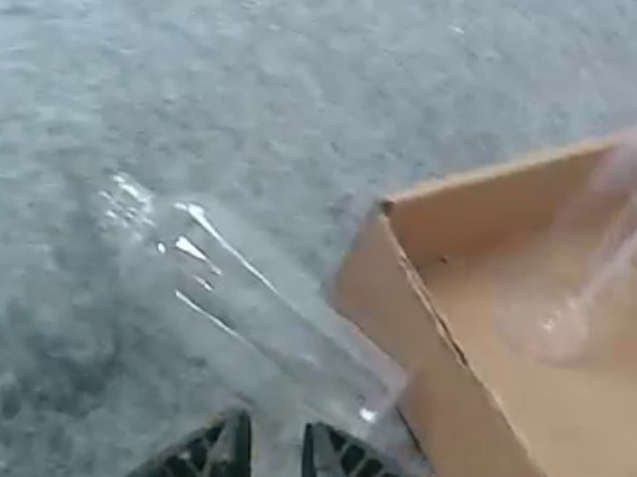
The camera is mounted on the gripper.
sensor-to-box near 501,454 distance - 256 mm.
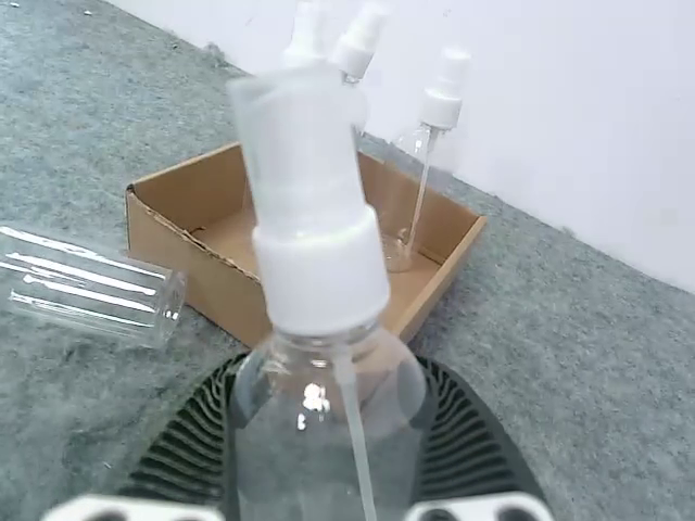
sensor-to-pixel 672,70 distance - 400 mm.
